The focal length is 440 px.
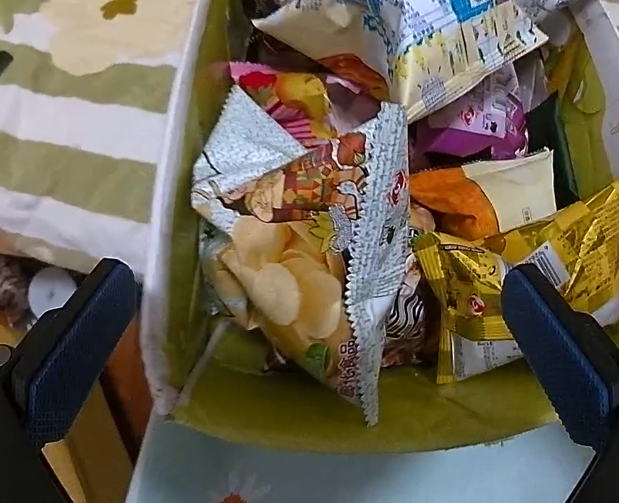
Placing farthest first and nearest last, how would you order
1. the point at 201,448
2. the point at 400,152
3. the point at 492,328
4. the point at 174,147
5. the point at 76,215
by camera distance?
the point at 76,215
the point at 201,448
the point at 492,328
the point at 174,147
the point at 400,152

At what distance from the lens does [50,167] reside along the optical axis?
1.602 ft

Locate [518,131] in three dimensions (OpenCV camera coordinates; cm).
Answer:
(13.1, -6.9, 24.5)

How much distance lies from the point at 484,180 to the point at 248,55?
165 millimetres

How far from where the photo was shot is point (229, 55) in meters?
0.24

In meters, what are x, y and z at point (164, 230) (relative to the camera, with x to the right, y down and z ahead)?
(-0.051, -0.006, 0.150)

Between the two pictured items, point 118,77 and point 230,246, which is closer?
point 230,246

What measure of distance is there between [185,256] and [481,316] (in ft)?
0.43

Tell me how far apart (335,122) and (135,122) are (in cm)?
36.8

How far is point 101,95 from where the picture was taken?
1.644ft

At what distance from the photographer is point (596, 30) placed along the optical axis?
223mm

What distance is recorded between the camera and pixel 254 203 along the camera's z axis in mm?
139

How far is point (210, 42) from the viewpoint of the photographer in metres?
0.19

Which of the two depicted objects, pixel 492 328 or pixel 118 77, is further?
pixel 118 77

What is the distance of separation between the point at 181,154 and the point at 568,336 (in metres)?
0.14

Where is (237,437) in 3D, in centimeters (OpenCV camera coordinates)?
(-2.3, 6.3, 13.5)

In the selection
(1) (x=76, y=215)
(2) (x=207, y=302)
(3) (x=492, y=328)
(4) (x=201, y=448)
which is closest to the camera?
(3) (x=492, y=328)

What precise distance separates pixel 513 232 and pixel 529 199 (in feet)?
0.13

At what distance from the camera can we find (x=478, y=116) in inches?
8.83

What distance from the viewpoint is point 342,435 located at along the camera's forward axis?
5.80 inches

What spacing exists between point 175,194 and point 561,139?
0.834 feet

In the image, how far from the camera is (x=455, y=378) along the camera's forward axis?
0.21 m
